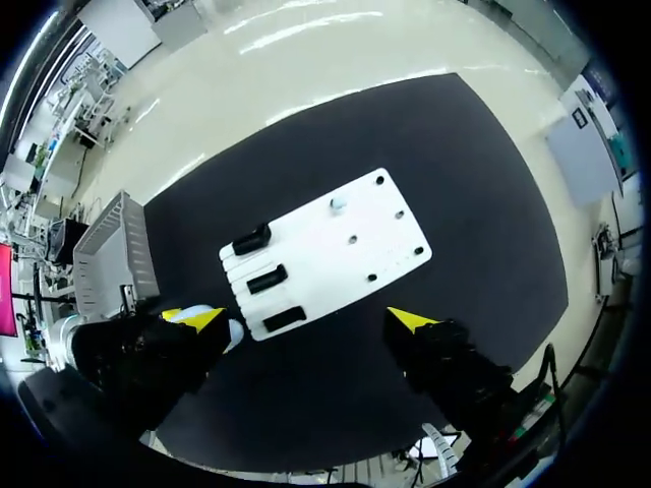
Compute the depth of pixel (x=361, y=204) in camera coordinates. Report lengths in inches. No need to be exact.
12 in
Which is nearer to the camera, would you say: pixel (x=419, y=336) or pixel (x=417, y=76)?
pixel (x=419, y=336)
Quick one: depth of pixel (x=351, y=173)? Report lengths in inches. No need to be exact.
13 in
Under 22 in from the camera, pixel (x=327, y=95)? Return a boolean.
true
